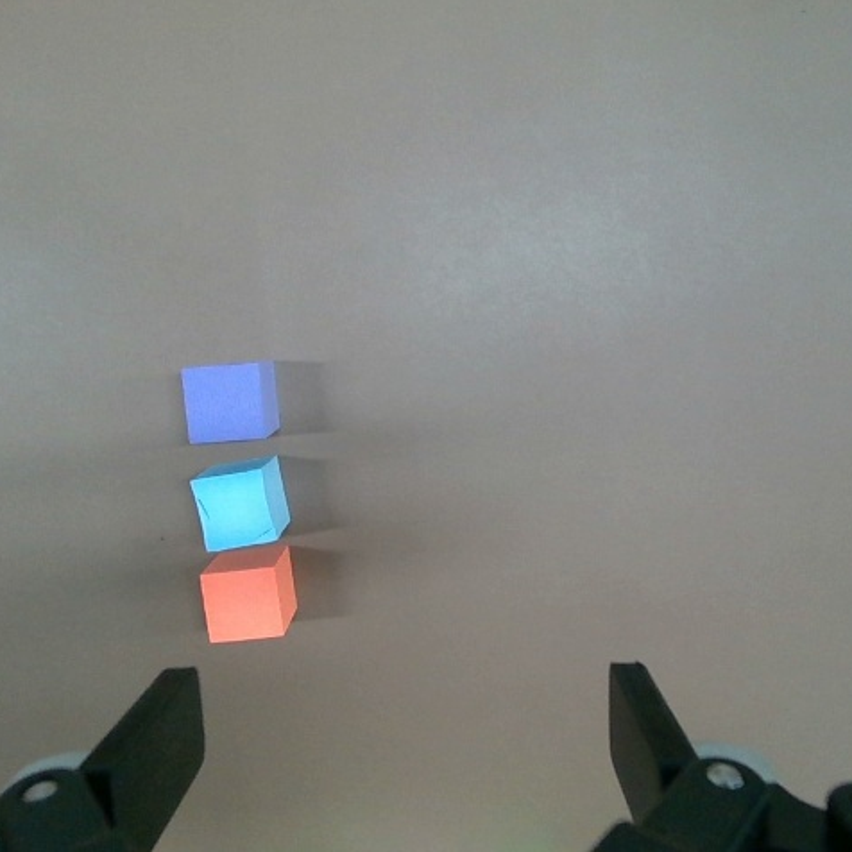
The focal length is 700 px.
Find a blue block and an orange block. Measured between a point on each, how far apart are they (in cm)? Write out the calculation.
Blue block: pixel (242, 503), depth: about 55.4 cm
Orange block: pixel (246, 582), depth: about 56.5 cm
Gap in the image plane: about 6.6 cm
Depth gap = 56.5 - 55.4 = 1.1 cm
Total distance = sqrt(gap in the image plane^2 + depth gap^2) = sqrt(6.6^2 + 1.1^2) = 6.7 cm
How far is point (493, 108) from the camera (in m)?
0.572
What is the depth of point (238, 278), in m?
0.587
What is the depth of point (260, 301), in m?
0.590
